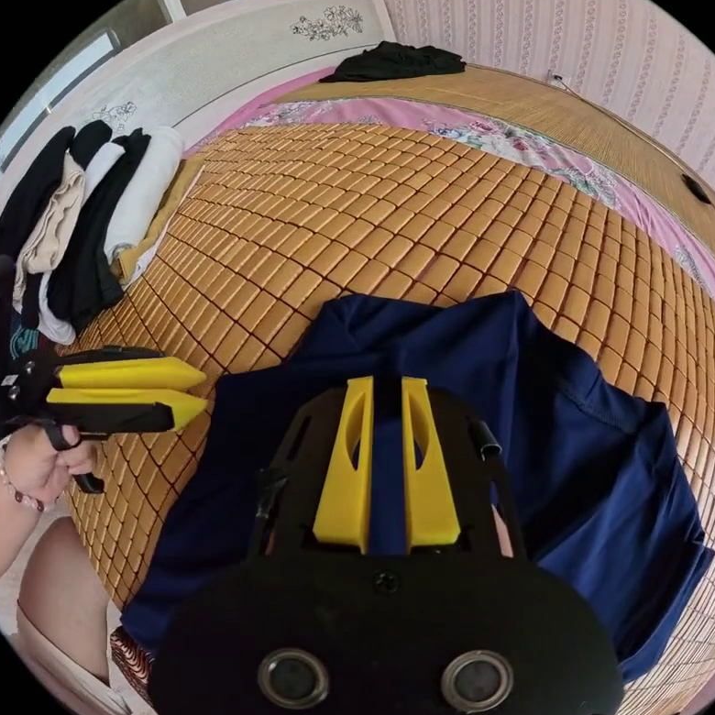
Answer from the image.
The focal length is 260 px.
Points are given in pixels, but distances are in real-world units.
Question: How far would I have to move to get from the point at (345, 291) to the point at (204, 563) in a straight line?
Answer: Approximately 0.262m.

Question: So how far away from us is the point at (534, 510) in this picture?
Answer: Approximately 0.125m.

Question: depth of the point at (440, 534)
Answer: Approximately 0.052m.

